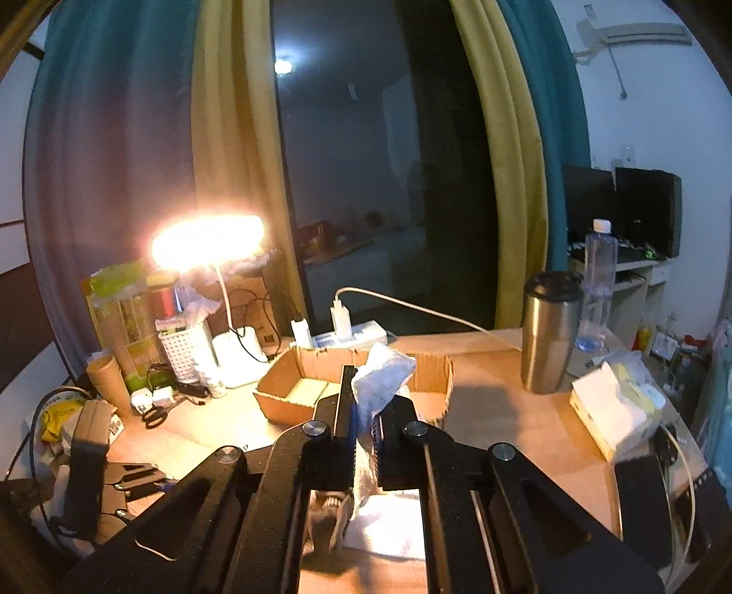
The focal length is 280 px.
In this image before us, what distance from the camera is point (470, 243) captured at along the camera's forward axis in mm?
933

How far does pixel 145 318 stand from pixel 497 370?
65.4cm

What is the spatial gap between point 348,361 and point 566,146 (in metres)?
1.443

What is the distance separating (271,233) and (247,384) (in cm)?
34.2

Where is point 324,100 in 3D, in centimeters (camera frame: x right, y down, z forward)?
(-12.8, -66.8, 77.4)

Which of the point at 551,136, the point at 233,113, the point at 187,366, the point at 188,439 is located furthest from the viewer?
the point at 551,136

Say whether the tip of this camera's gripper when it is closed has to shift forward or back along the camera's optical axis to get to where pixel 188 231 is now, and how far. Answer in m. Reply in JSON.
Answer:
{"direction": "forward", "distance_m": 0.175}

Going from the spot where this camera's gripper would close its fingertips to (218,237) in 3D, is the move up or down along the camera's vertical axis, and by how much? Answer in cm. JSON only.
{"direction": "up", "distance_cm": 11.9}

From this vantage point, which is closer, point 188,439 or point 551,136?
point 188,439

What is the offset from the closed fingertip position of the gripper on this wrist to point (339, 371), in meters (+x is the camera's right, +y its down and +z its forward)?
(-0.038, 0.081, 0.314)

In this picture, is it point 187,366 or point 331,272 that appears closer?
point 187,366

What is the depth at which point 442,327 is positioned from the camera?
994 millimetres

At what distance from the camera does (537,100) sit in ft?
2.156

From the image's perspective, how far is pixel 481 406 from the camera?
13.85 inches

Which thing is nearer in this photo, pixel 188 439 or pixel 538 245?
pixel 188 439

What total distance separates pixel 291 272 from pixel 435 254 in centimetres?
52.7

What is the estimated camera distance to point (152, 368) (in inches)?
16.92

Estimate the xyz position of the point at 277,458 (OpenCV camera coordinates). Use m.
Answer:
(-0.022, 0.043, 0.064)

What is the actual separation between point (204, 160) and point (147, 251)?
283 mm

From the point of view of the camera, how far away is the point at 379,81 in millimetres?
817

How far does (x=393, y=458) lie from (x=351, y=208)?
2.855 ft

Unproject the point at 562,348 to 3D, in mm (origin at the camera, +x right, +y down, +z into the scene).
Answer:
(261, 65, 297)

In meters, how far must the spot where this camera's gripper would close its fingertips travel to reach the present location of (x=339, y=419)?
0.045

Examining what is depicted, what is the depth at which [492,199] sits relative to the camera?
2.882 ft

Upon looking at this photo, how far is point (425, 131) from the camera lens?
85.8 centimetres

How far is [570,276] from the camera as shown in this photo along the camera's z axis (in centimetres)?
29.0

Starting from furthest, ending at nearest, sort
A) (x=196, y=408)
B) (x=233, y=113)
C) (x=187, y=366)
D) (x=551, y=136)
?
(x=551, y=136) → (x=233, y=113) → (x=187, y=366) → (x=196, y=408)
